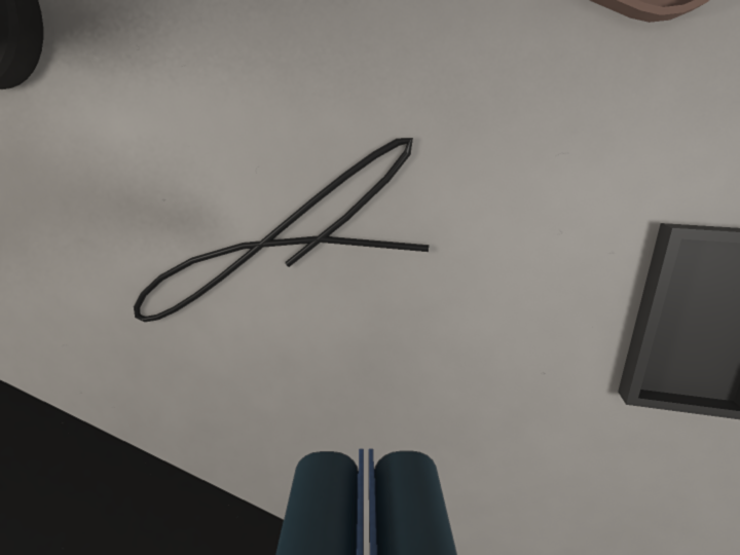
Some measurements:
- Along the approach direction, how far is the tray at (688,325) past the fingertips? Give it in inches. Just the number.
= 6.1
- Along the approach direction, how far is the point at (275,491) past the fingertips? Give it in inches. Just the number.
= 8.8
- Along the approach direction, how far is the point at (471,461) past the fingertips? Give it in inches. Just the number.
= 7.4
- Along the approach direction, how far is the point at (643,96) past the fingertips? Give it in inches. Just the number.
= 6.3
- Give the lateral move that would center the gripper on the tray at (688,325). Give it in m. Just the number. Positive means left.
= -0.190
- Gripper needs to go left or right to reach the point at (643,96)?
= right
